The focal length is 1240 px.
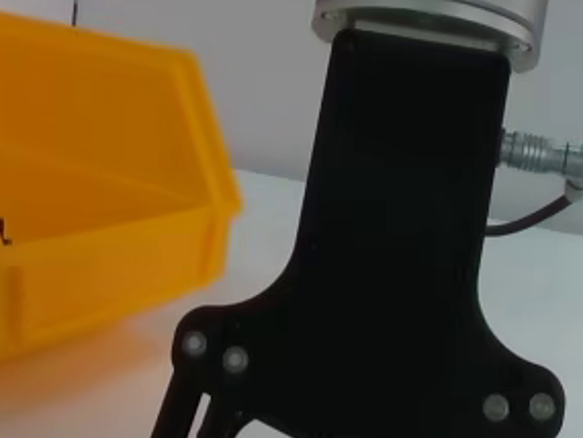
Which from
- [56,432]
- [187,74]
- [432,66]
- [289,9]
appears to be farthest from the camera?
[289,9]

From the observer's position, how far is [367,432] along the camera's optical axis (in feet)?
0.794

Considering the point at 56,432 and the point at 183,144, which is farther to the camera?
the point at 183,144

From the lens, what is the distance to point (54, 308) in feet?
1.467

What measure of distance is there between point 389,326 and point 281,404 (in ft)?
0.087

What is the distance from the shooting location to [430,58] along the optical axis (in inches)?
8.94

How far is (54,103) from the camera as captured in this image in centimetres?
56.9

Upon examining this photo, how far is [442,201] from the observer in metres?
0.232

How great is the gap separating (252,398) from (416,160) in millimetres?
57

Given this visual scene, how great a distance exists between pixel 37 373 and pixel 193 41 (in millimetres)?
449

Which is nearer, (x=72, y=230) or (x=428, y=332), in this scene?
(x=428, y=332)

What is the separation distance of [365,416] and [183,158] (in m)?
0.303

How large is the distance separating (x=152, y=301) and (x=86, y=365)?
36mm

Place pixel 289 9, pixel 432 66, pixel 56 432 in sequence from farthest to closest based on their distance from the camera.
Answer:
pixel 289 9
pixel 56 432
pixel 432 66

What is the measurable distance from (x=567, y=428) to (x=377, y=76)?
0.302 m

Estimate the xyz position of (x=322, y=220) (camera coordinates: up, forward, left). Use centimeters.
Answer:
(0.0, 23.7, -0.6)

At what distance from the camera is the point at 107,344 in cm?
52.5

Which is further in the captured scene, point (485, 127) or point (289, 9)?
point (289, 9)

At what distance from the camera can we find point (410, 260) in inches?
9.26

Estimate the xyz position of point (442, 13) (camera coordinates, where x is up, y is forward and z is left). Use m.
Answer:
(0.036, 0.217, -0.027)

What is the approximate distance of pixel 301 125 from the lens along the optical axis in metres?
0.881

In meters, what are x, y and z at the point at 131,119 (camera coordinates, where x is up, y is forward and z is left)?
(0.043, 0.545, 0.070)

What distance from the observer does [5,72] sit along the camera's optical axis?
1.911 ft
